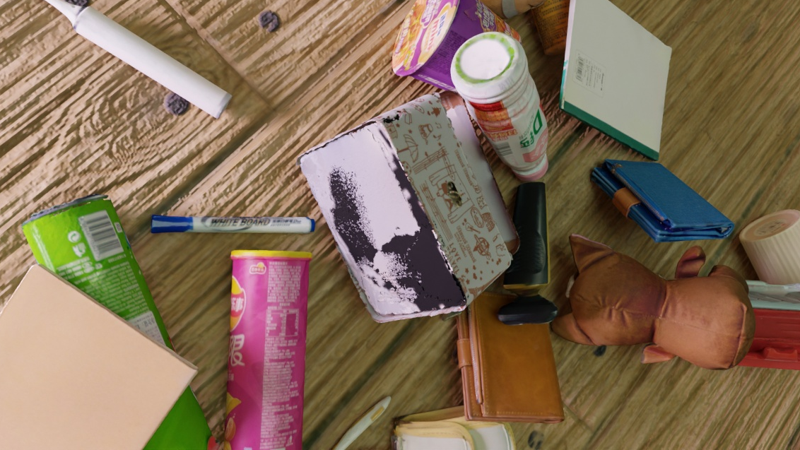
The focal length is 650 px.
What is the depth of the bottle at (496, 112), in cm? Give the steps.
Edges: (477, 34), (526, 181)
Real size ≈ 15.3 cm
Size in pixels = √((526 − 477)² + (181 − 34)²) = 155 px
Distance from the camera = focal length × real size / size in pixels = 650 × 15.3 / 155 = 64.2 cm
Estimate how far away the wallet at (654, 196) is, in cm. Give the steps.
Edges: (605, 160), (704, 239)
Real size ≈ 14.3 cm
Size in pixels = √((704 − 605)² + (239 − 160)²) = 127 px
Distance from the camera = focal length × real size / size in pixels = 650 × 14.3 / 127 = 73.2 cm
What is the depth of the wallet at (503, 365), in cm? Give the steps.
Edges: (508, 295), (508, 422)
Real size ≈ 12.9 cm
Size in pixels = 422 − 295 = 127 px
Distance from the camera = focal length × real size / size in pixels = 650 × 12.9 / 127 = 66.0 cm
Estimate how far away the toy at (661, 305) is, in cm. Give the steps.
Edges: (552, 321), (752, 341)
Real size ≈ 21.6 cm
Size in pixels = √((752 − 552)² + (341 − 321)²) = 201 px
Distance from the camera = focal length × real size / size in pixels = 650 × 21.6 / 201 = 69.9 cm
